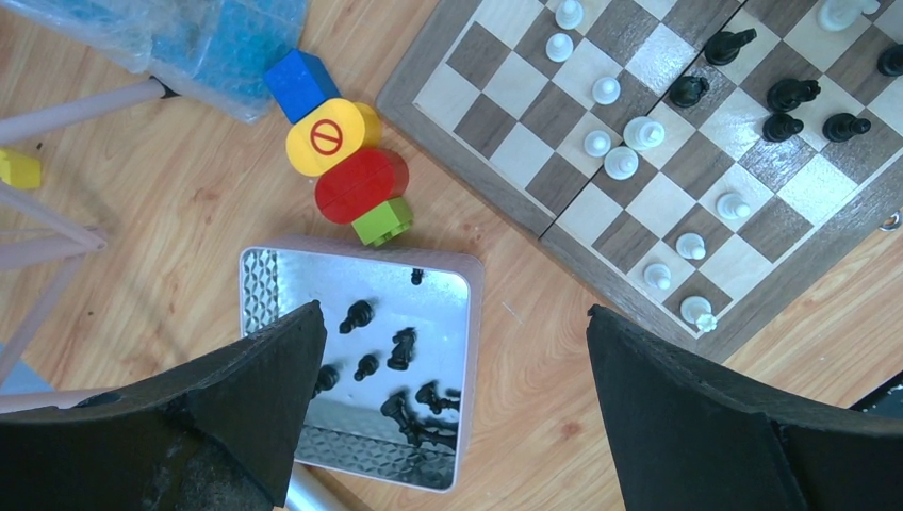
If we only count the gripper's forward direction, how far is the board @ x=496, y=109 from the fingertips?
roughly 17.8 centimetres
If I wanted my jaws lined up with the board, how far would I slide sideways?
2.4 centimetres to the right
